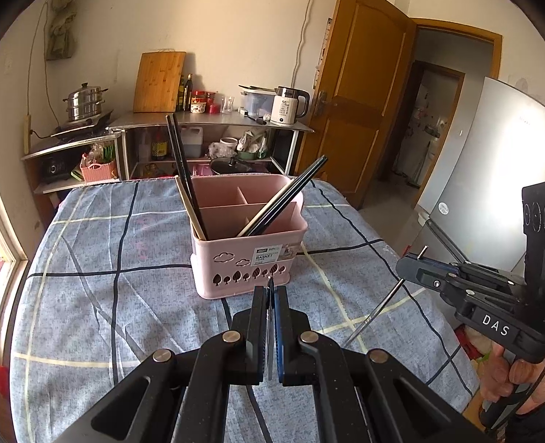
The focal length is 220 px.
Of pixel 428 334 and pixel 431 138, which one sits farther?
pixel 431 138

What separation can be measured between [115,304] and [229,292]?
0.556 feet

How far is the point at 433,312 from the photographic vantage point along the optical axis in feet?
1.058

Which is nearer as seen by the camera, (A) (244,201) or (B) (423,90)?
(A) (244,201)

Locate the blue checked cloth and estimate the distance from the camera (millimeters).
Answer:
[92, 307], 222 millimeters

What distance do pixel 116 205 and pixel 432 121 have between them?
418.6 cm

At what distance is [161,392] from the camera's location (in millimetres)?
46

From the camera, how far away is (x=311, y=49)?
1330 millimetres

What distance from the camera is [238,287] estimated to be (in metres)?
0.308

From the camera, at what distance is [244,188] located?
1.041 feet

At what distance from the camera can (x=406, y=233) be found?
2002mm

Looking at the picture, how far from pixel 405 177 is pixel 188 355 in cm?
393.0

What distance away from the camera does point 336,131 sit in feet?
4.793

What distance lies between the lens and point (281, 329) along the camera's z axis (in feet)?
0.266

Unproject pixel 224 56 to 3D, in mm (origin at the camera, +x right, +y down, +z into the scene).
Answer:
(-324, -1136, 1199)

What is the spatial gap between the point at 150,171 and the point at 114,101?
2.005ft

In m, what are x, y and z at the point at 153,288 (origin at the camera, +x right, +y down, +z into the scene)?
(-0.172, 0.095, 0.280)
